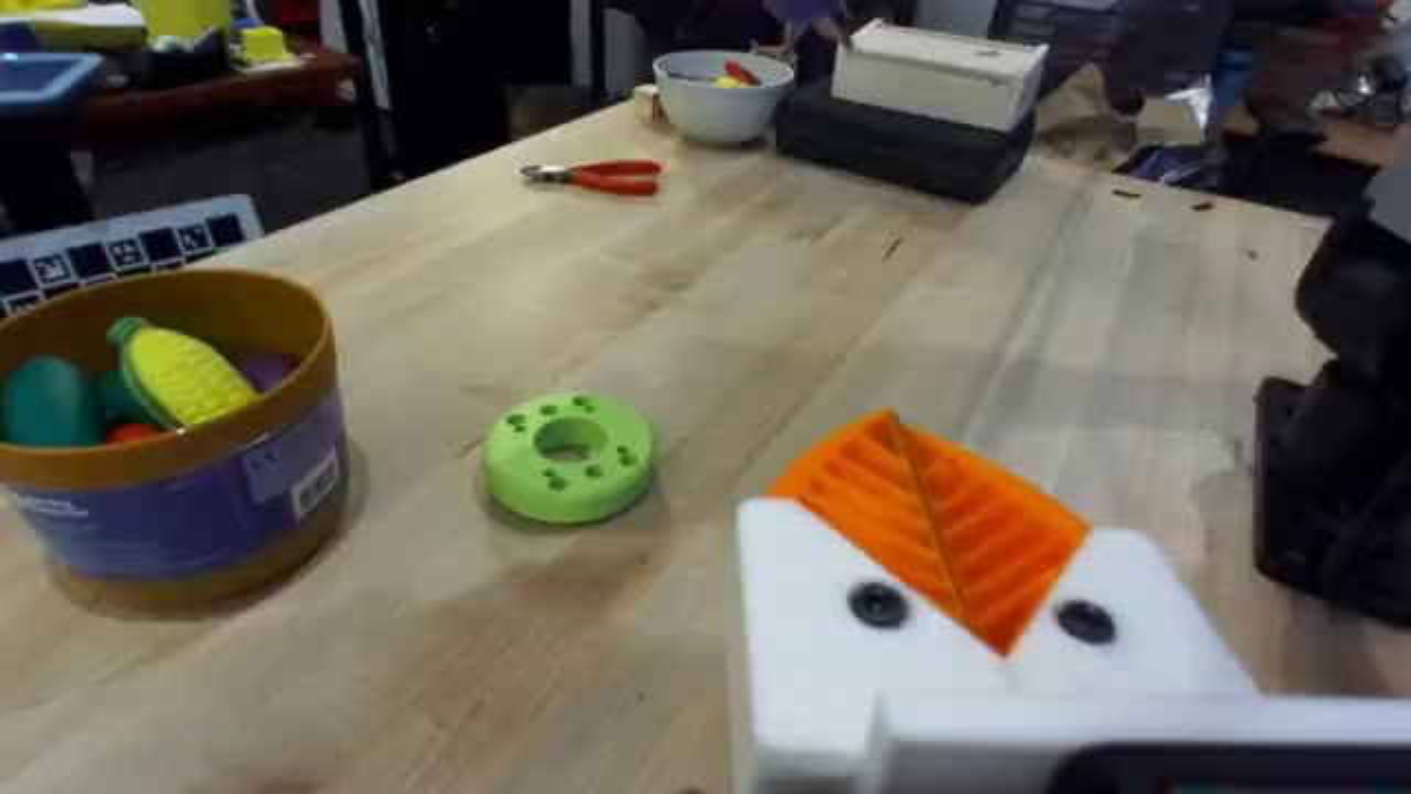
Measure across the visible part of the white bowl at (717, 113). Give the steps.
Actual size ≈ 12.8 cm
Edges: (660, 97), (783, 97)
Apparent size = 783 − 660 = 123 px
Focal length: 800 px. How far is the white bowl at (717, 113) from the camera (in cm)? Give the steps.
Depth = focal length × actual size ÷ apparent size = 800 × 12.8 ÷ 123 = 83.3 cm
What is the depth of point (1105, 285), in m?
0.649
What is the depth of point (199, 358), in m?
0.335
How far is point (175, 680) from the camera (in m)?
0.316
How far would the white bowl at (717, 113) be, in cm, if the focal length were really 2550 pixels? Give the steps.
Depth = focal length × actual size ÷ apparent size = 2550 × 12.8 ÷ 123 = 265.4 cm
